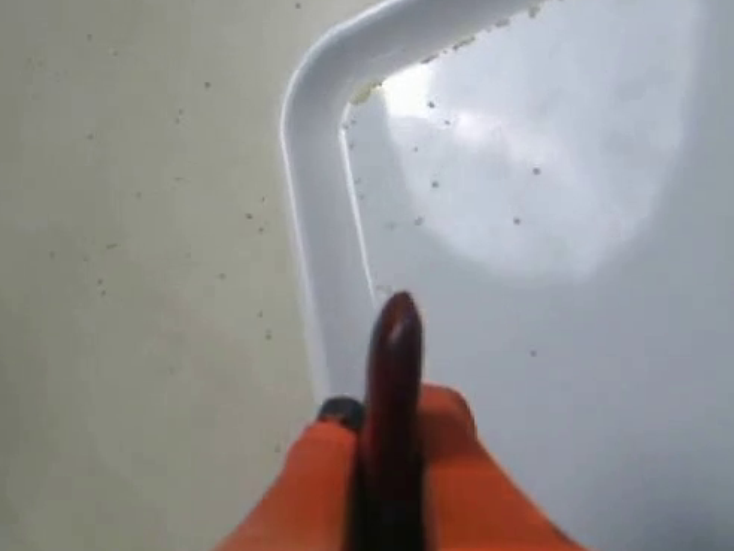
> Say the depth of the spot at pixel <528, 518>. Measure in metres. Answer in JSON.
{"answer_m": 0.082}
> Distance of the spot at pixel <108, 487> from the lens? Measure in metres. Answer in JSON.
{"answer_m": 0.262}
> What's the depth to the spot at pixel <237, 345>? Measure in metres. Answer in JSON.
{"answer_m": 0.235}
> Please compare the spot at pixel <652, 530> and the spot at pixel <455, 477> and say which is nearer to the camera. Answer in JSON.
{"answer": "spot at pixel <455, 477>"}
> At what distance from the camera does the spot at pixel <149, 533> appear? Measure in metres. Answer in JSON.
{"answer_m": 0.249}
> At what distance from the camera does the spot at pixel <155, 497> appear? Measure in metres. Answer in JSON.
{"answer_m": 0.249}
